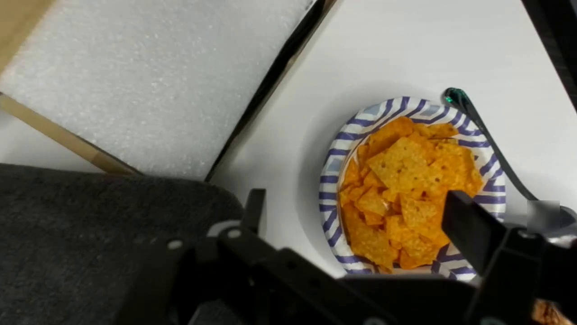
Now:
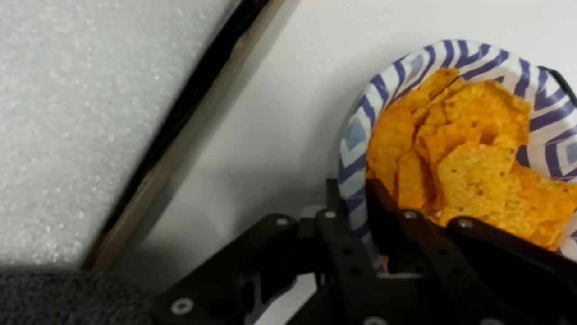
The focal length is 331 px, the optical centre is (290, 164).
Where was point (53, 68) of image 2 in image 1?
[193, 76]
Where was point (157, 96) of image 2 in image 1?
[246, 94]
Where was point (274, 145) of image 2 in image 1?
[304, 126]
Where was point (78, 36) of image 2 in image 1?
[206, 58]
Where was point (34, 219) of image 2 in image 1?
[183, 157]
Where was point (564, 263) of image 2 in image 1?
on the gripper
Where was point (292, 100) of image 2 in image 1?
[317, 97]
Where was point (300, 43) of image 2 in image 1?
[325, 59]
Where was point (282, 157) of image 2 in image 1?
[308, 134]
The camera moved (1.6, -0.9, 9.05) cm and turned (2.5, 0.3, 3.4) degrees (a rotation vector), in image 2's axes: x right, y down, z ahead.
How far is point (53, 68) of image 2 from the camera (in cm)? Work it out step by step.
In image 1: (193, 76)
Lens distortion: small
With the camera's turn undone = (193, 76) rotated by (-2.5, -0.3, -3.4) degrees = (188, 97)
Parallax in x = 188 - 53 = 135 px
Pixels from centre = 188 - 290 = -102 px
Depth = (focal length · move right - pixels from centre · move ahead) / parallax = (331 · 1.6 - (-102) · 9.05) / 135 = (529.6 - (-923.1)) / 135 = 1452.7 / 135 = 10.8 cm
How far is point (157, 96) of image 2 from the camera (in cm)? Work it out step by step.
In image 1: (246, 94)
Lens distortion: small
With the camera's turn undone = (246, 94) rotated by (-2.5, -0.3, -3.4) degrees = (241, 112)
Parallax in x = 241 - 157 = 84 px
Pixels from centre = 241 - 290 = -49 px
Depth = (focal length · move right - pixels from centre · move ahead) / parallax = (331 · 1.6 - (-49) · 9.05) / 84 = (529.6 - (-443.45)) / 84 = 973.05 / 84 = 11.6 cm
